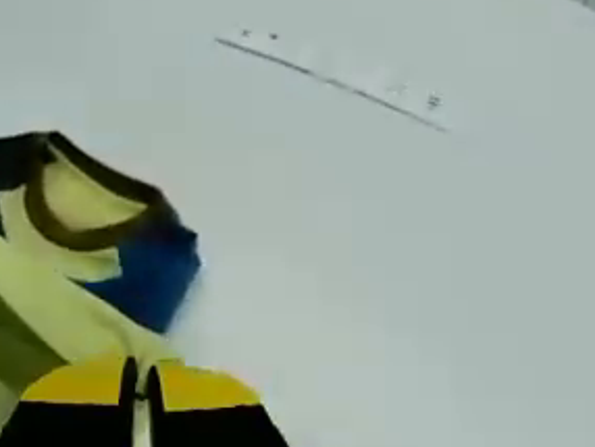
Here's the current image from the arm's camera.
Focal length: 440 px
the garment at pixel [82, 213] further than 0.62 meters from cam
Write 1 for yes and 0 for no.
0
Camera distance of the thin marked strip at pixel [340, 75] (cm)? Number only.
45.3
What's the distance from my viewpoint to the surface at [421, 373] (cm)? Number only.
27.7
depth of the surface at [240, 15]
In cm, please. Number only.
51.6
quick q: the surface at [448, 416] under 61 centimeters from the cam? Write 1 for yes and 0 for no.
1
